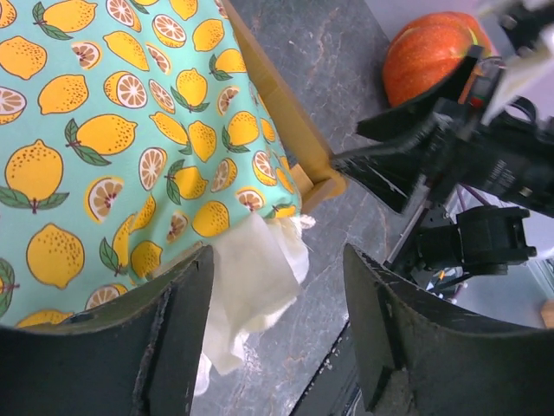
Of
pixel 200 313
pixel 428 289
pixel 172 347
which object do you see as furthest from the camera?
pixel 428 289

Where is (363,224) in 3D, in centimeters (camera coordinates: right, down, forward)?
(11.5, 2.2, 48.2)

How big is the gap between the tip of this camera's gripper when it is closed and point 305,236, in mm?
274

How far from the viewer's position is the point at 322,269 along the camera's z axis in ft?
1.392

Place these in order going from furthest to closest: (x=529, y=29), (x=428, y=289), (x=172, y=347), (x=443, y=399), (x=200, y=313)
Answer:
(x=428, y=289) → (x=529, y=29) → (x=200, y=313) → (x=172, y=347) → (x=443, y=399)

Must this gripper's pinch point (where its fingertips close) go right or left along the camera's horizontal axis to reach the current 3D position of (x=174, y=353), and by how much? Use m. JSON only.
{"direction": "left", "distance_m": 0.028}

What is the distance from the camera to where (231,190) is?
0.598 feet

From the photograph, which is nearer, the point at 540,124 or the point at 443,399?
the point at 443,399

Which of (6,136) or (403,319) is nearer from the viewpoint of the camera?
(403,319)

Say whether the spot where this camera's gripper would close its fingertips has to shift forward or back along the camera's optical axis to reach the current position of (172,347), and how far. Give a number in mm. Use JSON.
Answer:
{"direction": "back", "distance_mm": 56}

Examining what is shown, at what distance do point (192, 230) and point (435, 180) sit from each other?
0.586ft

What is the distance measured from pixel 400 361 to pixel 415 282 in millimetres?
461

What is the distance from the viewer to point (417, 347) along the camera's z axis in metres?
0.069

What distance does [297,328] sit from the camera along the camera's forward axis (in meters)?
0.386

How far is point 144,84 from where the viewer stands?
187mm

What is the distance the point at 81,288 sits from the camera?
161 mm

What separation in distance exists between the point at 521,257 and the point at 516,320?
36.7 cm

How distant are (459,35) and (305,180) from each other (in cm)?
34.3

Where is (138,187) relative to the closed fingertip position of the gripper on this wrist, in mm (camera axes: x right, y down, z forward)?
(-72, -30, 27)

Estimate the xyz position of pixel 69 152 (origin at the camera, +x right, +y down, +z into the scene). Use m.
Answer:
(-0.103, -0.027, 0.163)

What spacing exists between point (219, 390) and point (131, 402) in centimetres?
28.7

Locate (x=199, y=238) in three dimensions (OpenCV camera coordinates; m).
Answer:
(-0.044, 0.016, 0.179)

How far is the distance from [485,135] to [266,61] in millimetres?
185

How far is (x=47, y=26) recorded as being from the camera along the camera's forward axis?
0.168m

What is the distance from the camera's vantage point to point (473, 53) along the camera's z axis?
0.244 m

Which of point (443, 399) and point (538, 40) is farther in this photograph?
point (538, 40)

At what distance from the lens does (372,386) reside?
0.103m
